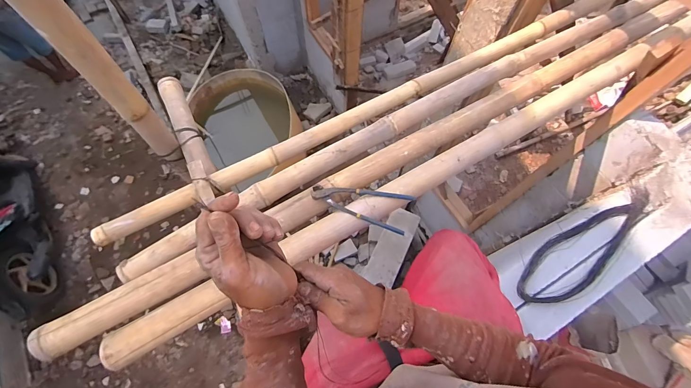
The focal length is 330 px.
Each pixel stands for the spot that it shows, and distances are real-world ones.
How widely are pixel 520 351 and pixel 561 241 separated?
52.2cm

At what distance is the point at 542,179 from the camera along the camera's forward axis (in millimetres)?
1370

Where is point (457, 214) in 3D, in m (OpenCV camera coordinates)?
(0.757, 0.139, 2.206)

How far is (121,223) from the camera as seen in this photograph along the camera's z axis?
2.400 ft

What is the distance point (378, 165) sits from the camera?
2.537 feet

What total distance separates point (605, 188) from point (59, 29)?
1464 millimetres

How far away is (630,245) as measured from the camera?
794mm

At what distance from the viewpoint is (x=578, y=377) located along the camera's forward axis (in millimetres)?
317

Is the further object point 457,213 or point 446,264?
point 457,213

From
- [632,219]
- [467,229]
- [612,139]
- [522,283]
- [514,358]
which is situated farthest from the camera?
[467,229]

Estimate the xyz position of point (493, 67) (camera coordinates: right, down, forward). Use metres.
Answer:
(0.400, -0.343, 0.883)

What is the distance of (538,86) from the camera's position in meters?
0.883

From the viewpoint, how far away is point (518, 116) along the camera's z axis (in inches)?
32.25

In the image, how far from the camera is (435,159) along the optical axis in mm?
757

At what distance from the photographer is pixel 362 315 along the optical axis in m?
0.349

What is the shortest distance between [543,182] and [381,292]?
128.0 centimetres

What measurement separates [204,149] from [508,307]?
2.658 ft

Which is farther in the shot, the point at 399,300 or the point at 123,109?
the point at 123,109

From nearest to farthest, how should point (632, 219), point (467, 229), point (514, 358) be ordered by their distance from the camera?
point (514, 358)
point (632, 219)
point (467, 229)

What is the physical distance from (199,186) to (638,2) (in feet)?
4.497

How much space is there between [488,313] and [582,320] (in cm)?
211.5

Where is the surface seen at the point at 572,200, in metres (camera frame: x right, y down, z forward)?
(0.894, 0.027, 1.287)

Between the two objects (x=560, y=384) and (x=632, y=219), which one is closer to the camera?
(x=560, y=384)
